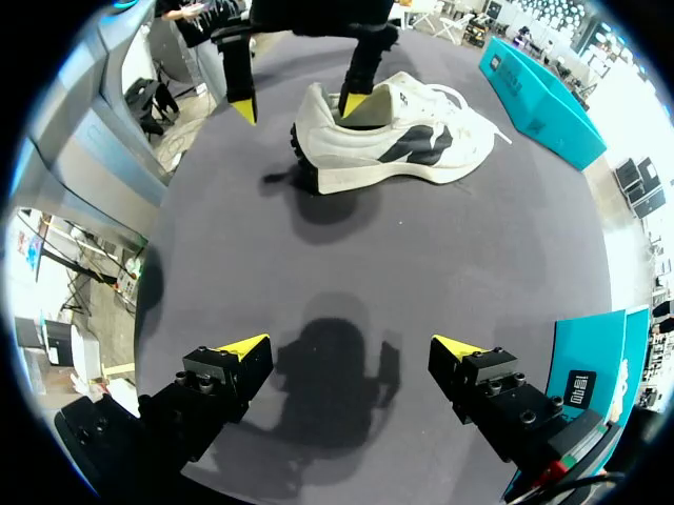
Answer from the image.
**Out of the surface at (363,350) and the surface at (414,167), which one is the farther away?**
the surface at (414,167)

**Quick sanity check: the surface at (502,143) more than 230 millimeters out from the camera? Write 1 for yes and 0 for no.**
1

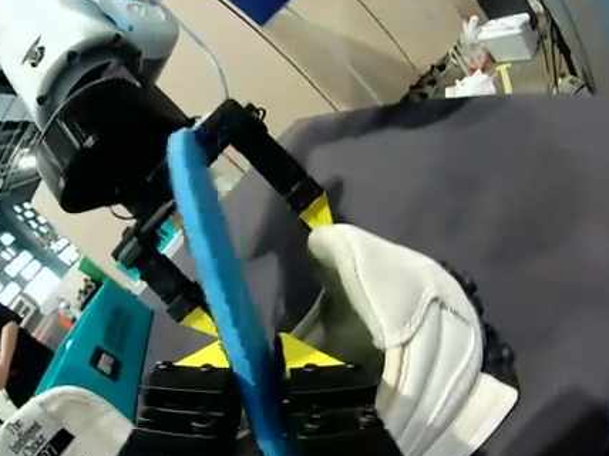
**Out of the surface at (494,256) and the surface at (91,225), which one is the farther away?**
the surface at (91,225)

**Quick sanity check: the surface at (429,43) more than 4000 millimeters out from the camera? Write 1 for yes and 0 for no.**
0

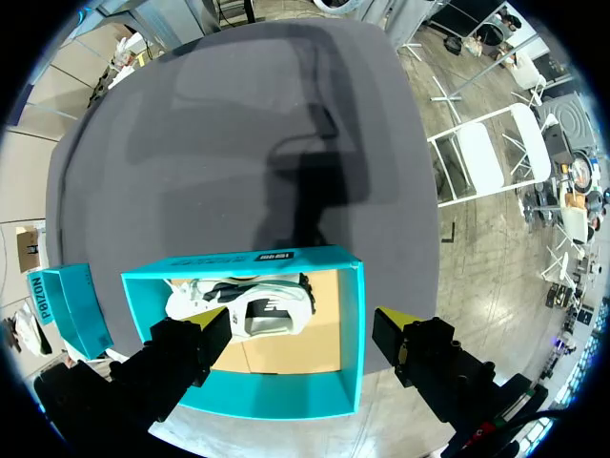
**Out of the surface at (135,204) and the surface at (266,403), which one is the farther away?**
the surface at (135,204)

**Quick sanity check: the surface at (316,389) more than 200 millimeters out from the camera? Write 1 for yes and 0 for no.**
1

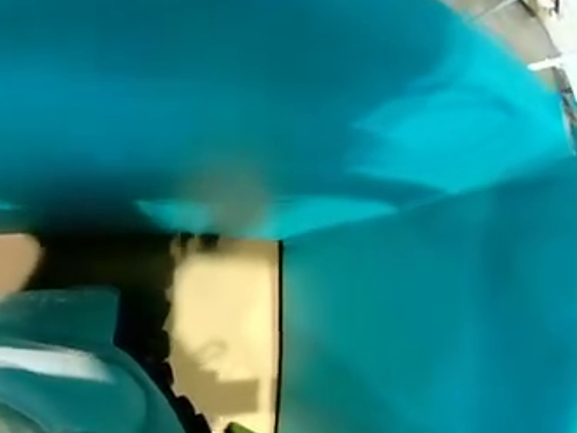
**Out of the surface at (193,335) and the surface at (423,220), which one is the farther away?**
the surface at (193,335)

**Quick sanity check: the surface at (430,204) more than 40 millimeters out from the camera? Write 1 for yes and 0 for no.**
1

